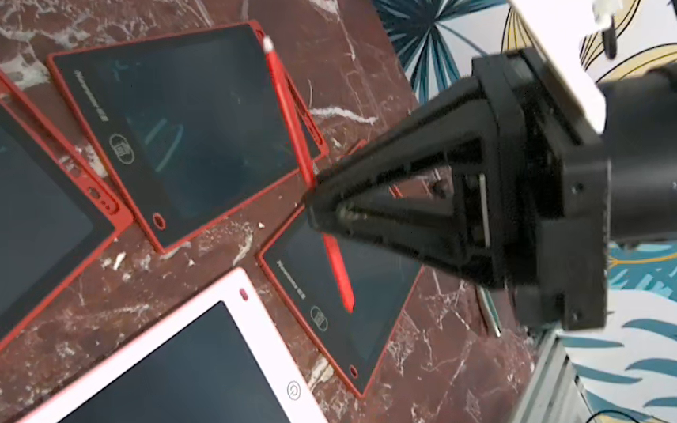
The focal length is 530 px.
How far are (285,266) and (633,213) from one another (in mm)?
301

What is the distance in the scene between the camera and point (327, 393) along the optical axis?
0.430 meters

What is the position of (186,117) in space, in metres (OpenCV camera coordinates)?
(-0.118, -0.070, 0.417)

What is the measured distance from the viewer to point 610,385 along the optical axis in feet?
2.510

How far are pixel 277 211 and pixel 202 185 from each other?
0.076 metres

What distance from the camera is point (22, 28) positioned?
0.348 meters

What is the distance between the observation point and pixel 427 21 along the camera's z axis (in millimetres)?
771

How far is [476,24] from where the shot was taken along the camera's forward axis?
0.732 meters

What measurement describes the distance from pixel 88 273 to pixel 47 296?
2.8cm

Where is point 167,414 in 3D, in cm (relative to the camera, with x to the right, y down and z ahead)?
(-10.0, 11.1, 32.9)

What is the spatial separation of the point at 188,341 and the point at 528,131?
0.856ft

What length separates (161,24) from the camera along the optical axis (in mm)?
438

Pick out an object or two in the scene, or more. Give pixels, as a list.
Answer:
- stylus (339, 267)

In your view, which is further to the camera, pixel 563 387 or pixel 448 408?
pixel 563 387

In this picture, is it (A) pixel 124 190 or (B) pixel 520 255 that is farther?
(A) pixel 124 190

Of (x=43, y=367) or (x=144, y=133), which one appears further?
(x=144, y=133)

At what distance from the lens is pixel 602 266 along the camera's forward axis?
0.535ft

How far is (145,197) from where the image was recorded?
367mm
